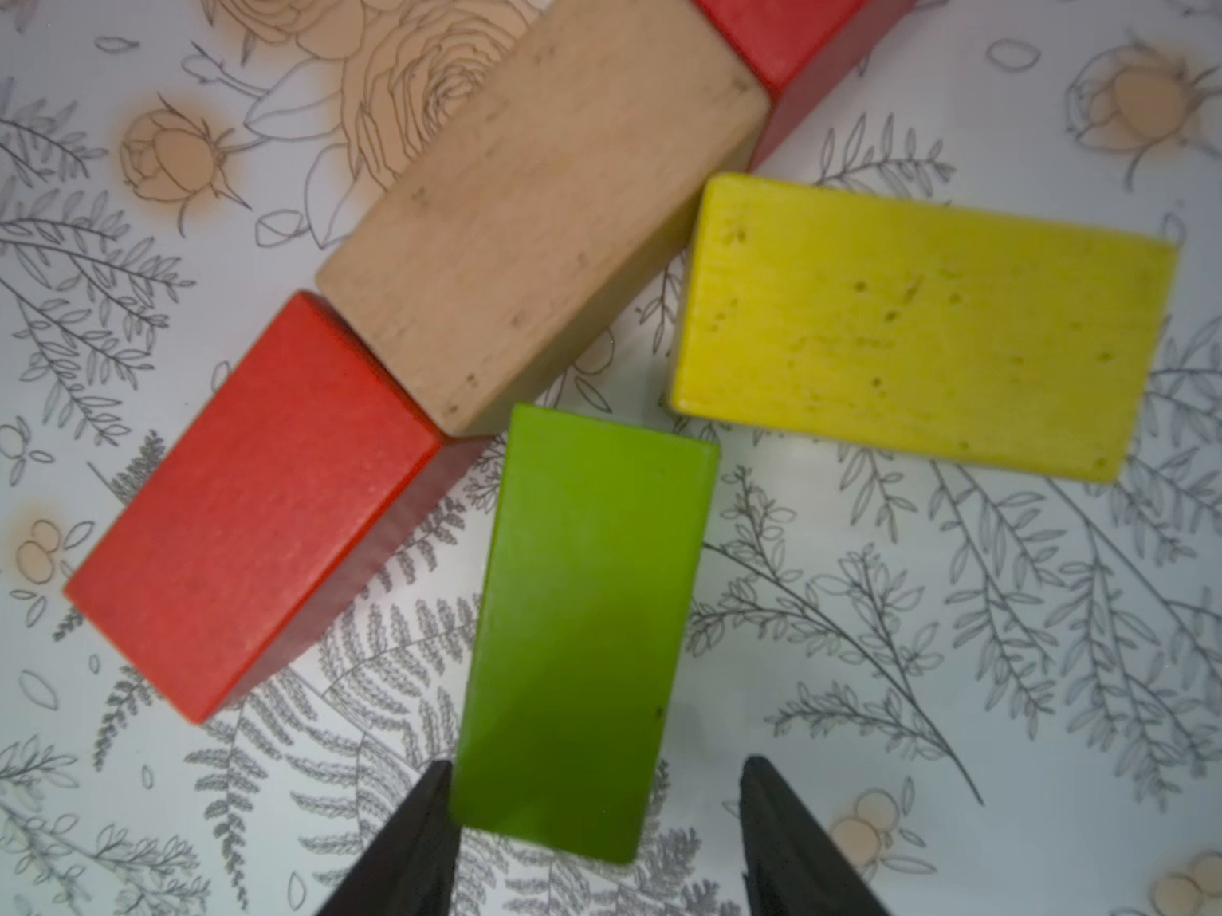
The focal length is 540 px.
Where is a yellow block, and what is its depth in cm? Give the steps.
Position in the image: (911, 327)
Edge pixels: (688, 290), (1148, 363)
Size in pixels = sqrt((1148 - 688)^2 + (363 - 290)^2) = 466 px
Real size: about 6.0 cm
Depth = focal length * real size / size in pixels = 540 * 6.0 / 466 = 7.0 cm
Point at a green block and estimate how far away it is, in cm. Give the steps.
Position in the image: (603, 489)
Edge pixels: (480, 614), (678, 655)
Size in pixels = sqrt((678 - 480)^2 + (655 - 614)^2) = 202 px
Real size: about 2.9 cm
Depth = focal length * real size / size in pixels = 540 * 2.9 / 202 = 7.8 cm
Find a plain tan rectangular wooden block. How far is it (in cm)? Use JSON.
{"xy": [539, 214], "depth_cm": 7.3}
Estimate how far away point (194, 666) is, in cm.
8.3
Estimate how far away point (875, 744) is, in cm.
10.6
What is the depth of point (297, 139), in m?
0.103
